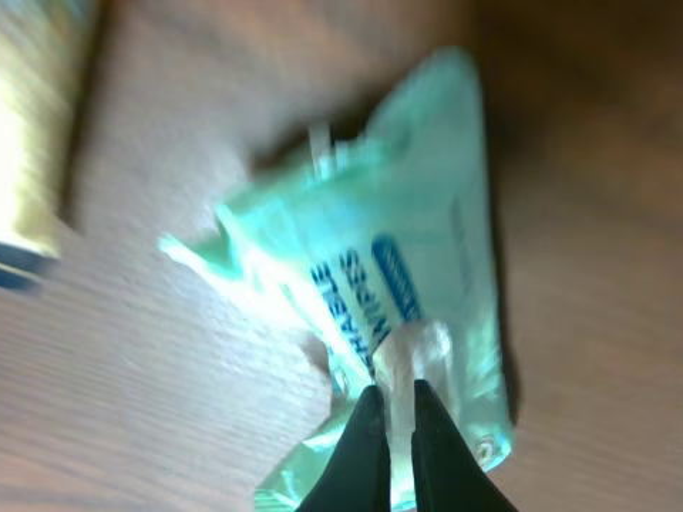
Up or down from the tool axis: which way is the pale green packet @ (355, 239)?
up

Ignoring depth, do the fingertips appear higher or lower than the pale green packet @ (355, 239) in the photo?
lower

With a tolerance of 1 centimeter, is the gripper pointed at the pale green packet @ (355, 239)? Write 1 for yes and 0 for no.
0

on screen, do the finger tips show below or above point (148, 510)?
above

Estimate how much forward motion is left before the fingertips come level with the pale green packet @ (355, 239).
2.6 centimeters

